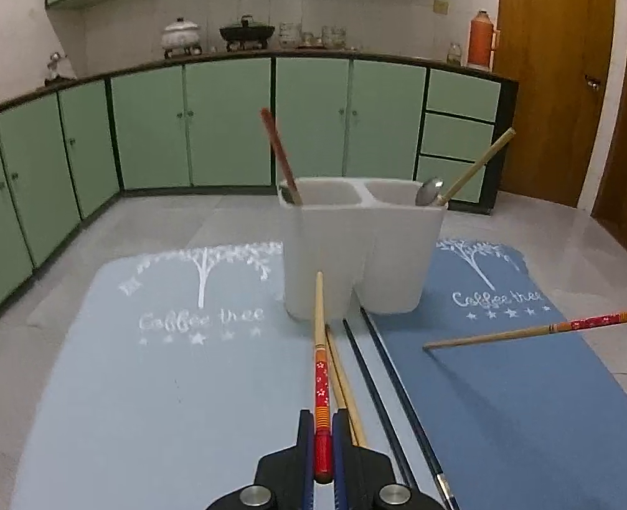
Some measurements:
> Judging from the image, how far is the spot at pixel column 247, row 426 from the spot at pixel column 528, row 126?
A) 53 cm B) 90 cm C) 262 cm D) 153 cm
C
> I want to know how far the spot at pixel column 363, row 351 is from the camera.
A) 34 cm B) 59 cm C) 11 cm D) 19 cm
A
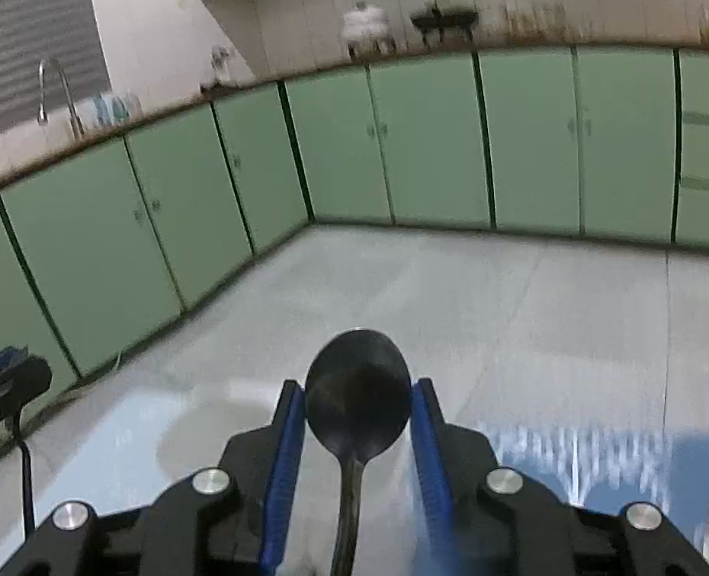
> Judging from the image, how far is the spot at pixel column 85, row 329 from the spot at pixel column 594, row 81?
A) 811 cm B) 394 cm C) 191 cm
C
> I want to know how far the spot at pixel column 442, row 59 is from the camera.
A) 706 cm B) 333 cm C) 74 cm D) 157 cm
D
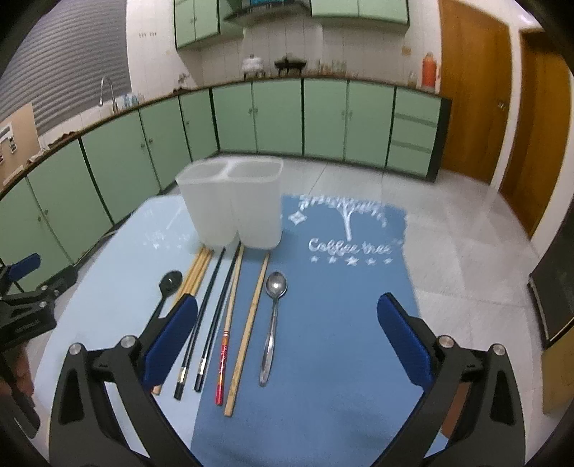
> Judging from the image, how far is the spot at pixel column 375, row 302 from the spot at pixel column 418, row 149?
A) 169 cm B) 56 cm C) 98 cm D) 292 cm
A
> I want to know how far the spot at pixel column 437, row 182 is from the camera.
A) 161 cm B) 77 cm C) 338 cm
A
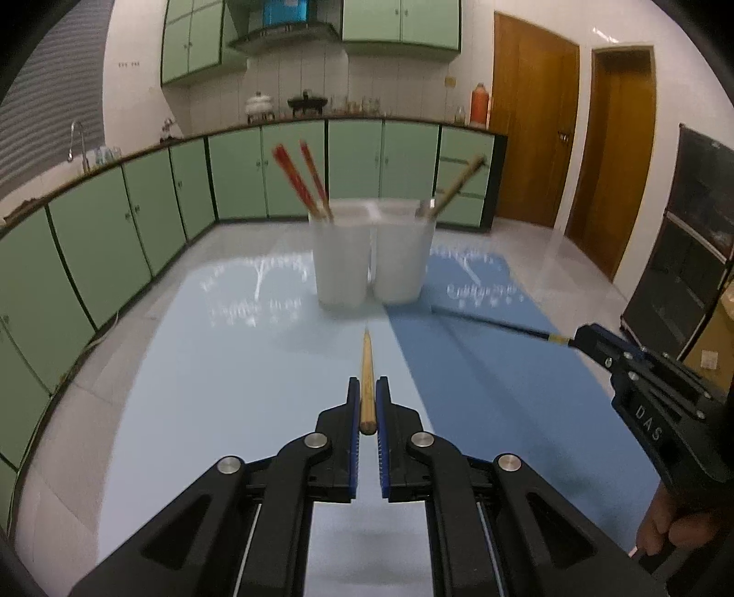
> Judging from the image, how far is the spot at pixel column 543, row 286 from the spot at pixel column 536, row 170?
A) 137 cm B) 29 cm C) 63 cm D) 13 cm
A
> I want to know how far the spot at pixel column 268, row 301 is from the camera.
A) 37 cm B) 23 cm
A
